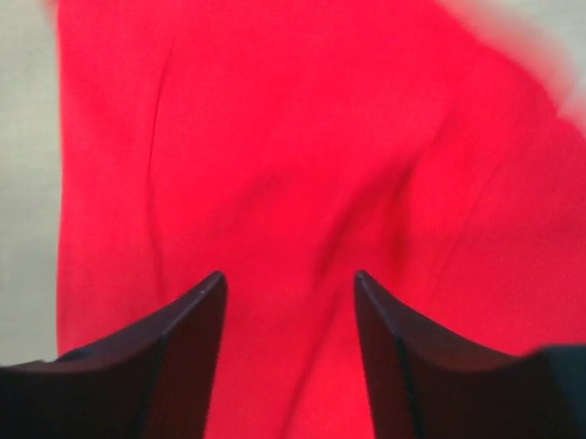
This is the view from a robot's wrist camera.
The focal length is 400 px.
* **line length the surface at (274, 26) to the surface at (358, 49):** 2 inches
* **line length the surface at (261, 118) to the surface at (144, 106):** 4 inches
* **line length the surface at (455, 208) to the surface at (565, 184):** 2 inches
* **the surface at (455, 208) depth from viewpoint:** 9 inches
